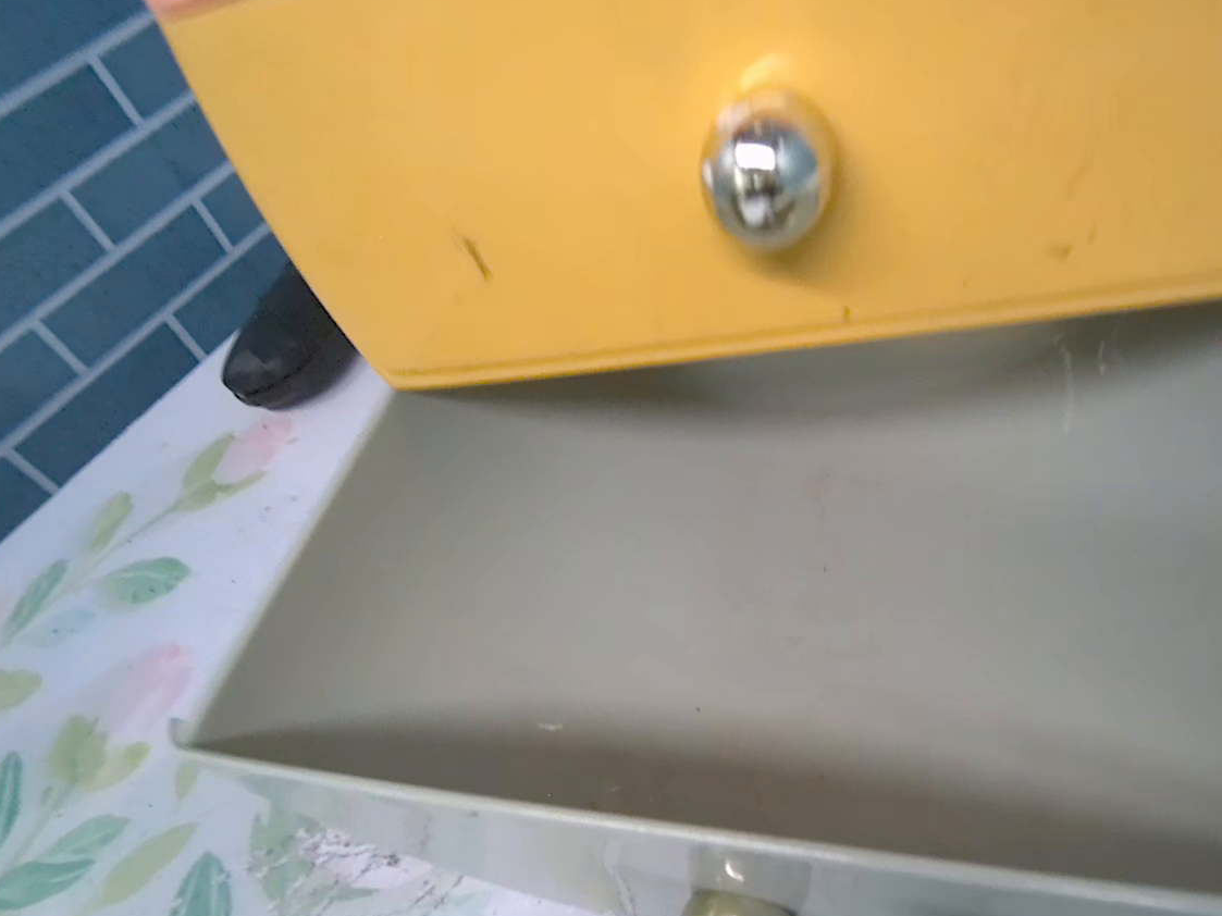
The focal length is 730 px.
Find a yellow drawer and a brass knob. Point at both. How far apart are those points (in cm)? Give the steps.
Yellow drawer: at (1146, 94), depth ≈ 11.4 cm
Brass knob: at (769, 162), depth ≈ 11.9 cm
Difference in the image plane ≈ 5.8 cm
Depth difference = 11.9 − 11.4 = 0.5 cm
Distance = √(difference in the image plane² + depth difference²) = √(5.8² + 0.5²) = 5.8 cm
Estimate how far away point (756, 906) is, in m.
0.126
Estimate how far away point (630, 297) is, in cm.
15.7
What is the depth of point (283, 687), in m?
0.162
